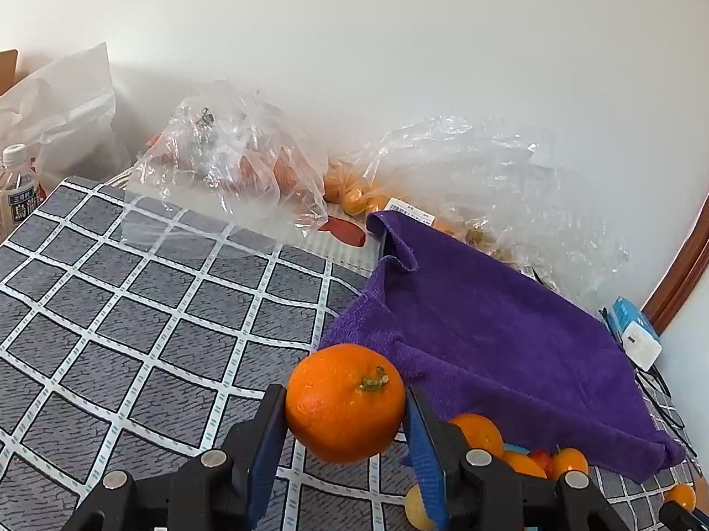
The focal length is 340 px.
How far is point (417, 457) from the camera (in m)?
0.092
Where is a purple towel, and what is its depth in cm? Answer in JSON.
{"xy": [489, 343], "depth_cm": 27.4}
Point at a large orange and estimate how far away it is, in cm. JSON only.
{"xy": [345, 396], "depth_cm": 10.1}
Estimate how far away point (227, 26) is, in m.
0.329
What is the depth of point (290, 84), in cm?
38.3
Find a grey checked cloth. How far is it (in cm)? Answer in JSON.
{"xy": [84, 353], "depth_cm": 13.7}
